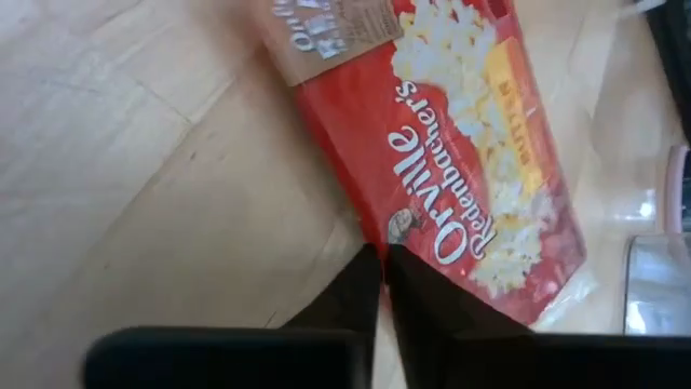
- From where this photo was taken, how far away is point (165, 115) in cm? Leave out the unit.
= 7.2
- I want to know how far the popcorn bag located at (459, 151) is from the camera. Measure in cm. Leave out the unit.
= 11.1
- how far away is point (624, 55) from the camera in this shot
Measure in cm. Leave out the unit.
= 26.8
